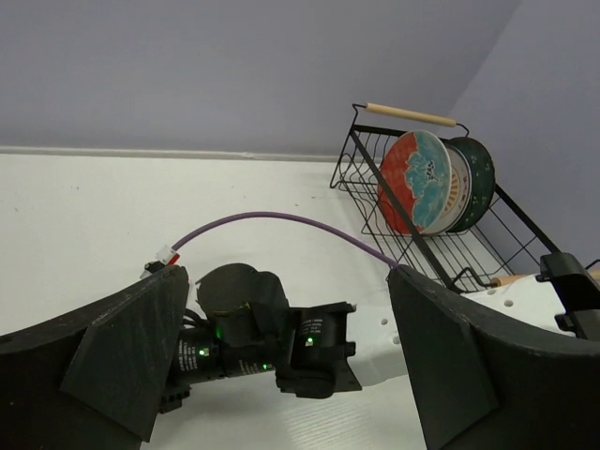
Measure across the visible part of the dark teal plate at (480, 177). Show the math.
Physical size ~ 17.4 cm
Opposite edges: (469, 138), (471, 225)
Size in the image = sqrt((471 - 469)**2 + (225 - 138)**2) = 87 px
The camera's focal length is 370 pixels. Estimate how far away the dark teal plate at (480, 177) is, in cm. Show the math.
Depth = focal length * physical size / size in the image = 370 * 17.4 / 87 = 74.0 cm
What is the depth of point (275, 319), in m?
0.309
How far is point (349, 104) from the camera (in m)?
0.874
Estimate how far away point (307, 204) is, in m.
0.753
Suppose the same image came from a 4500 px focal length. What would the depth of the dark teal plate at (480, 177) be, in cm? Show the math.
Depth = focal length * physical size / size in the image = 4500 * 17.4 / 87 = 900.0 cm
